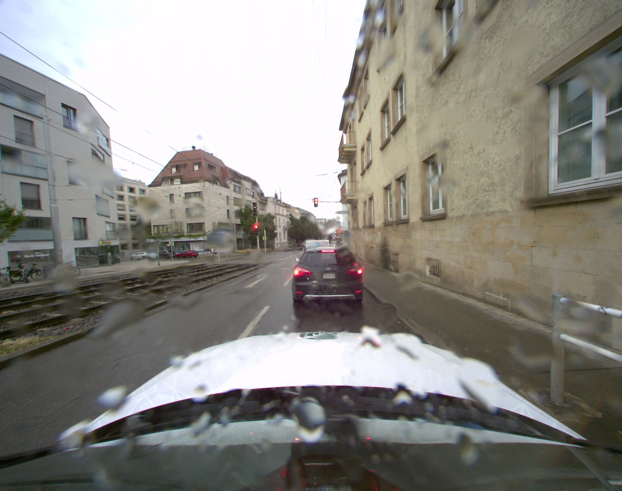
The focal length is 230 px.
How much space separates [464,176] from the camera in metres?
5.37

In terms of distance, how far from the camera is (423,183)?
7.48 m

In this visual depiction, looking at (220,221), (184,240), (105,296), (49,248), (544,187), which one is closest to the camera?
(544,187)

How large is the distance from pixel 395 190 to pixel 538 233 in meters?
6.68

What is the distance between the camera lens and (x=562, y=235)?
10.8 feet

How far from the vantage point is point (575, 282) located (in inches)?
125

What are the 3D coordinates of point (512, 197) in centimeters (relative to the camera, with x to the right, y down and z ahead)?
(347, -80, 409)

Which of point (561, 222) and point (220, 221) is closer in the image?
point (561, 222)

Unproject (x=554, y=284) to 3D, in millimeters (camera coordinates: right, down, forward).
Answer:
(3534, 585, 3434)

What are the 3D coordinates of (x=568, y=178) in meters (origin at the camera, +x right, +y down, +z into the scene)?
(3.89, -0.99, 3.57)

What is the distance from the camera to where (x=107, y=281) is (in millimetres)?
12600

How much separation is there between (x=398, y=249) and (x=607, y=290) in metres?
7.09

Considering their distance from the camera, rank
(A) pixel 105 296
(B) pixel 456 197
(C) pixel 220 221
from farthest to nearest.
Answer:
1. (C) pixel 220 221
2. (A) pixel 105 296
3. (B) pixel 456 197

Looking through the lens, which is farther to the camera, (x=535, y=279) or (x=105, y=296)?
(x=105, y=296)

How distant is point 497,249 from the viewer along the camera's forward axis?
4479mm

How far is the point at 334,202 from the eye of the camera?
24.8 metres

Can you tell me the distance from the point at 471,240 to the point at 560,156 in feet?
6.70

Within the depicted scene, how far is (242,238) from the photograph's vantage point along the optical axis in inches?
2368

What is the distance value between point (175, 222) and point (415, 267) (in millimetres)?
52433

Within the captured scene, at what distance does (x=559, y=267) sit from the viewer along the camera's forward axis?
3351 mm

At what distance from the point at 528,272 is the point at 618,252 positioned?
1226mm

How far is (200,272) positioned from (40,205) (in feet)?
63.2

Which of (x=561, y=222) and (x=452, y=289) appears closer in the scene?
(x=561, y=222)
